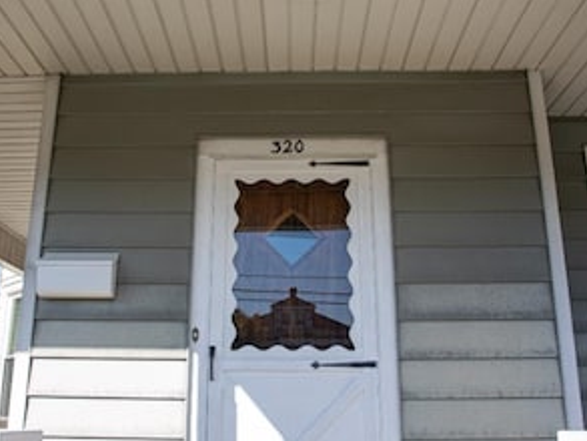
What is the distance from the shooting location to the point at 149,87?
3.21 meters

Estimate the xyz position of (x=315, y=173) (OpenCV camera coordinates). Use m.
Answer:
(0.11, -0.24, 3.13)

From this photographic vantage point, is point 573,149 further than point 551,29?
Yes

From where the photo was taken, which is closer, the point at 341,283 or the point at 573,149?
the point at 341,283

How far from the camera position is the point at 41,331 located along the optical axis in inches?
114

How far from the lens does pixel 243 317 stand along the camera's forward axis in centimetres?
294

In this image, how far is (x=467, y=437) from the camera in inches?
109

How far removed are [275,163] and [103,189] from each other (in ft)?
2.88

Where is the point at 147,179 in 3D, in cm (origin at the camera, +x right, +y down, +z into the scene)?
(-74, -21, 308)

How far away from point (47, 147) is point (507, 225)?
2353mm

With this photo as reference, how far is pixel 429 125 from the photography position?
317 cm

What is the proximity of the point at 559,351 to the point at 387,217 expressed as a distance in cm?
102

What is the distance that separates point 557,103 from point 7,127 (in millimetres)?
3347

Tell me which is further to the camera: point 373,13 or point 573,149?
point 573,149

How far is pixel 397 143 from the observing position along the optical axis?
313 cm

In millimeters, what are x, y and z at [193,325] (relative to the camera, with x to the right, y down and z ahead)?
(-477, 499, 2890)

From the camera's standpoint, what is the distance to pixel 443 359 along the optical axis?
2867 millimetres

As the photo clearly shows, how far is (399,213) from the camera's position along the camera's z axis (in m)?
3.04

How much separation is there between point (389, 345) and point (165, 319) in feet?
3.50

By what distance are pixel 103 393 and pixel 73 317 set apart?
39 centimetres

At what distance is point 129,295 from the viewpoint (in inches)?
116
